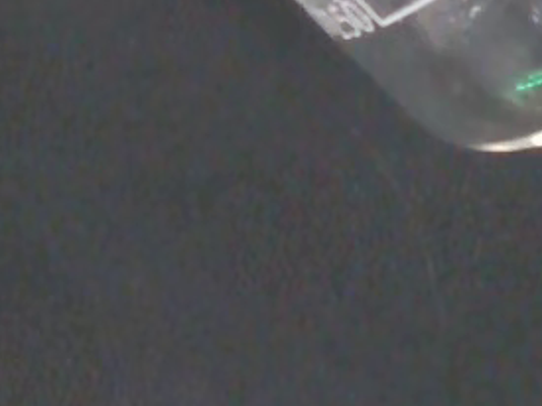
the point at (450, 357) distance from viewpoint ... 0.300 m
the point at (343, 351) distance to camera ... 0.287 m
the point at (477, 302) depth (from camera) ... 0.301 m
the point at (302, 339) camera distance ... 0.282 m
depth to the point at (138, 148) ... 0.260 m
